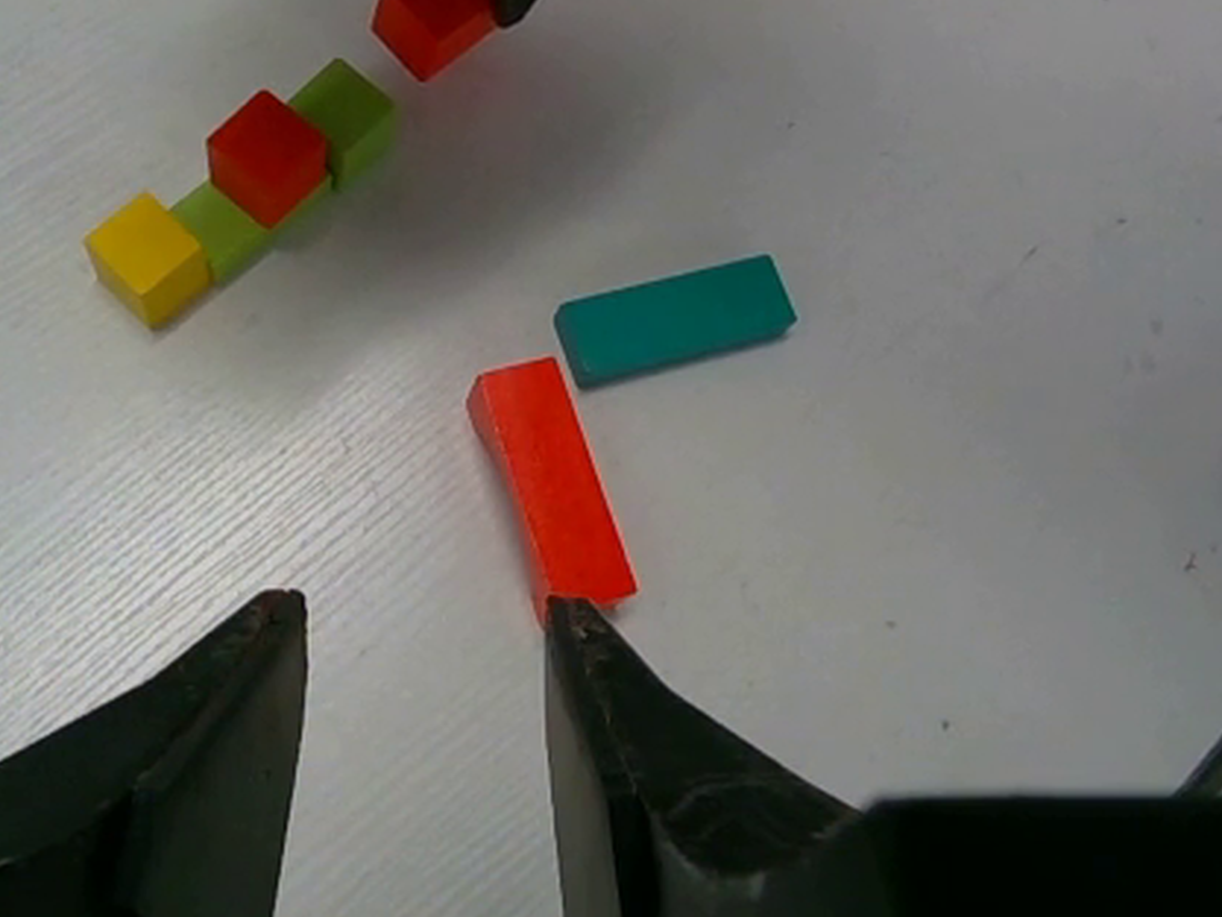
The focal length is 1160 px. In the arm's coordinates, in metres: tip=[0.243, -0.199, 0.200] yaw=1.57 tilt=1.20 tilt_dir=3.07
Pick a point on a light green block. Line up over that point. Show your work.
Light green block: pixel (338, 101)
Where the gripper would land: (329, 748)
Offset right in the picture ≈ -0.008 m
Offset up in the picture ≈ 0.193 m
Picture right, in the arm's axes = (cos(yaw), sin(yaw)) = (cos(1.57), sin(1.57)) = (0.001, 1.000)
Picture up, in the arm's axes = (-sin(yaw), cos(yaw)) = (-1.000, 0.001)
Move = offset right × picture right + offset up × picture up = -0.008 × (0.001, 1.000) + 0.193 × (-1.000, 0.001) = (-0.193, -0.008) m
Target = tip + move = (0.243, -0.199) + (-0.193, -0.008) = (0.050, -0.207) m
Length of the move = √((-0.193)² + (-0.008)²) = 0.193 m
Lined up to begin with (within 0.02 m)? 0.193 ≥ 0.02, so no
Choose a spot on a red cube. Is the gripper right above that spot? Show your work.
Red cube: pixel (265, 150)
Where the gripper would land: (329, 748)
Offset right in the picture ≈ -0.029 m
Offset up in the picture ≈ 0.167 m
Picture right, in the arm's axes = (cos(yaw), sin(yaw)) = (cos(1.57), sin(1.57)) = (0.001, 1.000)
Picture up, in the arm's axes = (-sin(yaw), cos(yaw)) = (-1.000, 0.001)
Move = offset right × picture right + offset up × picture up = -0.029 × (0.001, 1.000) + 0.167 × (-1.000, 0.001) = (-0.167, -0.029) m
Target = tip + move = (0.243, -0.199) + (-0.167, -0.029) = (0.076, -0.228) m
Length of the move = √((-0.167)² + (-0.029)²) = 0.169 m
Lined up (within 0.02 m)? 0.169 ≥ 0.02, so no
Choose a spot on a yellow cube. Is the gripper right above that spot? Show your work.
Yellow cube: pixel (147, 259)
Where the gripper would land: (329, 748)
Offset right in the picture ≈ -0.060 m
Offset up in the picture ≈ 0.136 m
Picture right, in the arm's axes = (cos(yaw), sin(yaw)) = (cos(1.57), sin(1.57)) = (0.001, 1.000)
Picture up, in the arm's axes = (-sin(yaw), cos(yaw)) = (-1.000, 0.001)
Move = offset right × picture right + offset up × picture up = -0.060 × (0.001, 1.000) + 0.136 × (-1.000, 0.001) = (-0.136, -0.060) m
Target = tip + move = (0.243, -0.199) + (-0.136, -0.060) = (0.107, -0.259) m
Length of the move = √((-0.136)² + (-0.060)²) = 0.149 m
Lined up (within 0.02 m)? 0.149 ≥ 0.02, so no
